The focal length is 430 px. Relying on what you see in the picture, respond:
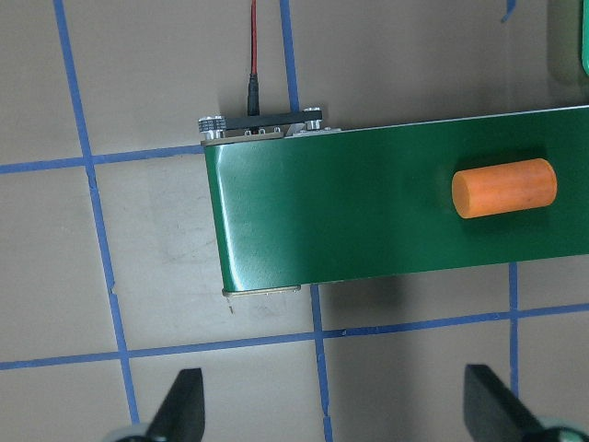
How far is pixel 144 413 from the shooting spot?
1.764 ft

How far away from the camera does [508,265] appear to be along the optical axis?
0.510 m

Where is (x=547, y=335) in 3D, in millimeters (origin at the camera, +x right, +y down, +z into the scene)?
(309, 139, 526)

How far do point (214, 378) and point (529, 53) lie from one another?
52.5 cm

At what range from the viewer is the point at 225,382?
0.531m

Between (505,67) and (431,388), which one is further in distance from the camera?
(431,388)

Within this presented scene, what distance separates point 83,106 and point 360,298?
38.5 cm

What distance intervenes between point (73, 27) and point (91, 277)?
0.279 m

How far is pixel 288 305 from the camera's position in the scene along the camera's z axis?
20.26 inches

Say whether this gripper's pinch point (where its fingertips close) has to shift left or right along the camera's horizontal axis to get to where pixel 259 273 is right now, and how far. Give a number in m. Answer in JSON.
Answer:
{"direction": "left", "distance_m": 0.050}

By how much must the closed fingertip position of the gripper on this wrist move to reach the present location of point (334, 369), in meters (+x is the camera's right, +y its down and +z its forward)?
(0.034, 0.125, 0.370)

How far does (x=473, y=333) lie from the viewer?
52.4 centimetres

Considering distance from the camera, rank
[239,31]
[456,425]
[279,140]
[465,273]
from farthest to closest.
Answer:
[456,425] > [465,273] > [239,31] > [279,140]

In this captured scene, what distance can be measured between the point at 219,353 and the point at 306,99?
31.9 cm

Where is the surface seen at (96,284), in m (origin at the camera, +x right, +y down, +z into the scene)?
(-0.238, 0.074, 0.507)

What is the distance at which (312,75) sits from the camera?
470 millimetres

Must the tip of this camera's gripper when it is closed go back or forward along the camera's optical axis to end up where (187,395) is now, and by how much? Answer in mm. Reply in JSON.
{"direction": "back", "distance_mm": 34}

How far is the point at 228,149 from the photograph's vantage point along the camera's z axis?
411 mm

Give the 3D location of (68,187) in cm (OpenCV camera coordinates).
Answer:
(-26.0, -4.0, 48.6)

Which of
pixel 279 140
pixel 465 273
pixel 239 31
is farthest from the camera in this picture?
pixel 465 273

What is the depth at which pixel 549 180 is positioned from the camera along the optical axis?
0.386 metres

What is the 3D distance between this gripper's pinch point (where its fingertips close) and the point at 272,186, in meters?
0.276

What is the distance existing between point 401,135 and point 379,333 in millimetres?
246

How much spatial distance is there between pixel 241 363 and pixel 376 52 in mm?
397

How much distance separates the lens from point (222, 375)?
0.530m

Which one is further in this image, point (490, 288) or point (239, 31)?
point (490, 288)

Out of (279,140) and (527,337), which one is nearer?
(279,140)
